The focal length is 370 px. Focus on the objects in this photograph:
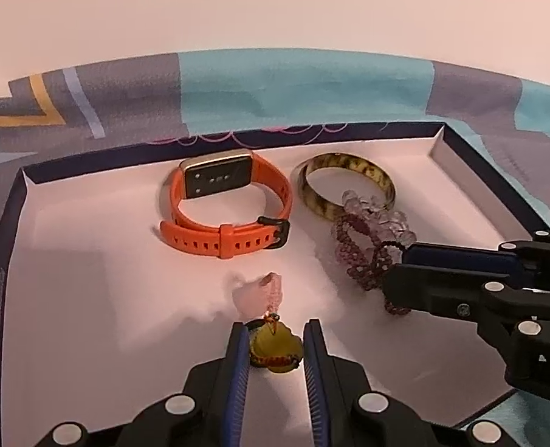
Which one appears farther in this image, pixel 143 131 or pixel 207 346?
pixel 143 131

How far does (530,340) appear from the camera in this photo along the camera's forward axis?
0.264 ft

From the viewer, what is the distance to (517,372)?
84 millimetres

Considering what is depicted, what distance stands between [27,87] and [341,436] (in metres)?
0.307

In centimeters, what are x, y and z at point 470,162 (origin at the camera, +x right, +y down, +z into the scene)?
(14.4, -4.6, 24.6)

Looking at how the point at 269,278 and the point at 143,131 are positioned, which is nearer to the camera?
the point at 269,278

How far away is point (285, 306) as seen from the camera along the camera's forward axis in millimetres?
168

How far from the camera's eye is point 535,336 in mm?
80

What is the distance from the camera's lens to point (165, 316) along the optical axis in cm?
15.7

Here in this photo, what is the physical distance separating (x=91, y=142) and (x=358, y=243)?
22.7cm

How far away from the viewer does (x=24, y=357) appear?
0.425ft

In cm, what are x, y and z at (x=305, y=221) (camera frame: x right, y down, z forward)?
(1.7, -0.1, 20.9)

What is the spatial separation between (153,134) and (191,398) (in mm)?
248

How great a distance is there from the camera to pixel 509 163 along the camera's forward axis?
0.296m

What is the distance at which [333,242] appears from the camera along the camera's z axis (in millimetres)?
200

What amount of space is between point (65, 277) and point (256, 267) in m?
0.097

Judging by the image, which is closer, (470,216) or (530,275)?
(530,275)

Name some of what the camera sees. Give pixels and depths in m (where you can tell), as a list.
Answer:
- yellow pendant (275,344): 0.124 m
- tortoiseshell bangle (346,185)
- pink ring (257,294)
- orange watch (227,209): 0.209 m
